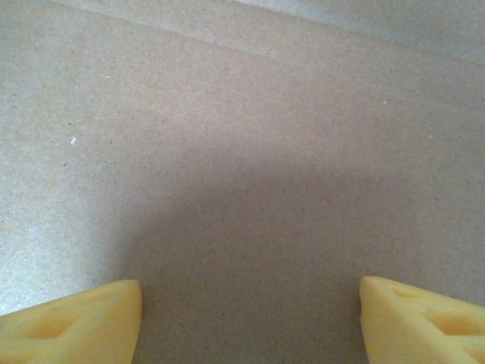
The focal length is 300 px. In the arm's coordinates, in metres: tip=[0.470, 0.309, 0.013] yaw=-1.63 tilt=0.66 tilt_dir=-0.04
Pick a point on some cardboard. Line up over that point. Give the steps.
Cardboard: at (243, 158)
Where the gripper would land: (248, 294)
Offset right in the image ≈ -0.001 m
Offset up in the image ≈ 0.045 m
Image right, in the arm's axes = (cos(yaw), sin(yaw)) = (cos(-1.63), sin(-1.63)) = (-0.059, -0.998)
Image up, in the arm's axes = (-sin(yaw), cos(yaw)) = (0.998, -0.059)
Move = offset right · image right + offset up · image up = -0.001 · (-0.059, -0.998) + 0.045 · (0.998, -0.059) = (0.045, -0.002) m
Target = tip + move = (0.470, 0.309) + (0.045, -0.002) = (0.515, 0.307) m
Distance to move = √(0.045² + (-0.002)²) = 0.045 m
Lined up before moving (within 0.02 m)? 0.045 ≥ 0.02, so no
